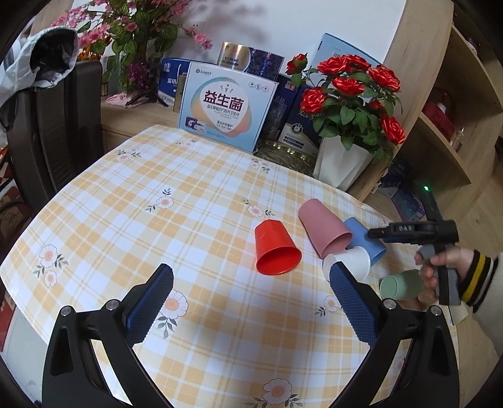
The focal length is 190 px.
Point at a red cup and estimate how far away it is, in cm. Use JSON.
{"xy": [278, 255], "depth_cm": 29.7}
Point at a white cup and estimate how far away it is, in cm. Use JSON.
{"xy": [355, 258], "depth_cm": 28.1}
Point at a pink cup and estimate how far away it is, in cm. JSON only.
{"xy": [329, 234], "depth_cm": 30.3}
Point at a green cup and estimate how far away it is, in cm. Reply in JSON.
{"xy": [404, 285], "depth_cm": 27.2}
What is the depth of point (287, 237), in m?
0.271
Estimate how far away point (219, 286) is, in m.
0.242
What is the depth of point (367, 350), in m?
0.212
